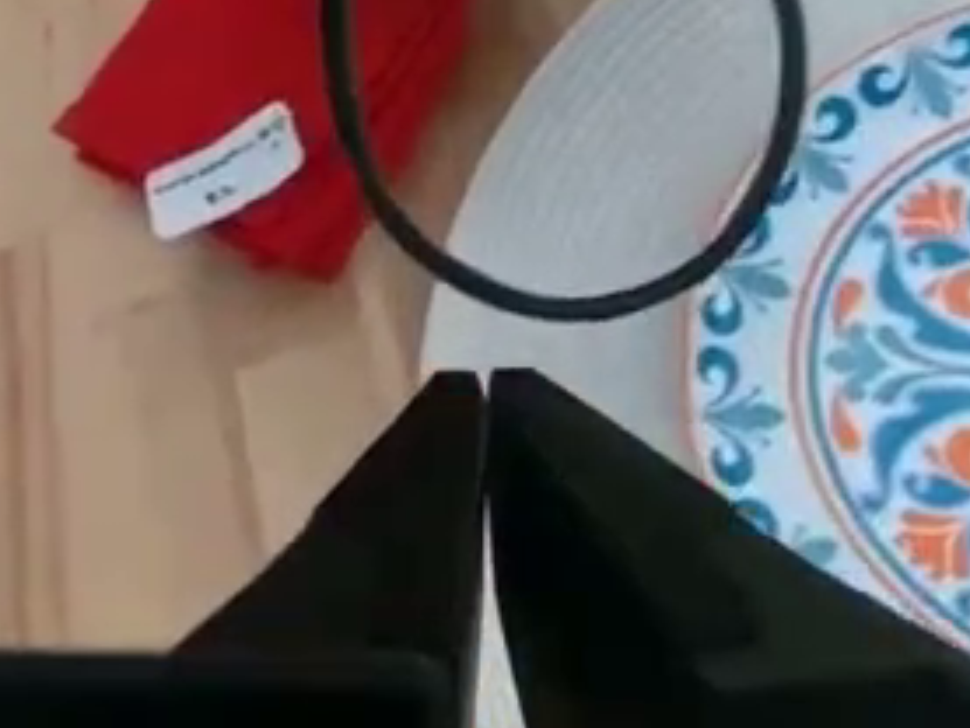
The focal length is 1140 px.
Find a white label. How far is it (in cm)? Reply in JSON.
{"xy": [218, 166], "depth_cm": 35.6}
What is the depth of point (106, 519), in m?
0.343
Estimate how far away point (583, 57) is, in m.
0.349
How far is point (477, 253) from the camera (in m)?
0.336
